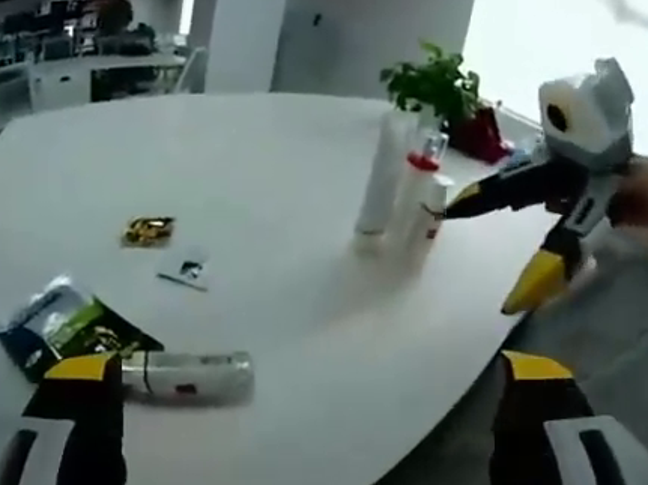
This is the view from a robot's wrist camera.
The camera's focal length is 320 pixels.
Relative to the camera, is the spot at pixel (x=511, y=218) nearer than the spot at pixel (x=561, y=104)? Reply YES or NO.
NO

Estimate how far from the lens the spot at pixel (x=187, y=5) is. Answer in metres.
3.64 m

Which is nearer to the camera, would you say: the spot at pixel (x=68, y=268) or the spot at pixel (x=426, y=86)?
The spot at pixel (x=68, y=268)

As seen in the photo, which lies farther from the camera: the spot at pixel (x=438, y=152) or the spot at pixel (x=360, y=347)?
The spot at pixel (x=438, y=152)

What's the spatial distance between the spot at pixel (x=187, y=5) and the spot at pixel (x=561, y=104)? Answer in metres.
5.52 m

Judging from the image, how far is the spot at pixel (x=360, y=347) from the spot at pixel (x=511, y=218)? Answer in metres.
0.55 m

